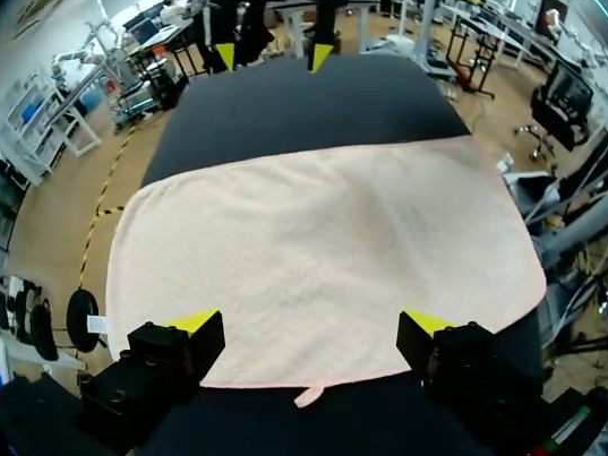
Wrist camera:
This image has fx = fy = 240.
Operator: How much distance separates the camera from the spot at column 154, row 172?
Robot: 41.1 cm
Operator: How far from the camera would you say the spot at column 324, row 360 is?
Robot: 24.2 cm
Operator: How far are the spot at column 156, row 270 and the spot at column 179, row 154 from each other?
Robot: 24.2 cm
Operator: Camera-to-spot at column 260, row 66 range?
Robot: 55.0 cm
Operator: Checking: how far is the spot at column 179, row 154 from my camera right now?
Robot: 42.2 cm
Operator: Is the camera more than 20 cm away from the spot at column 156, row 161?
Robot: Yes
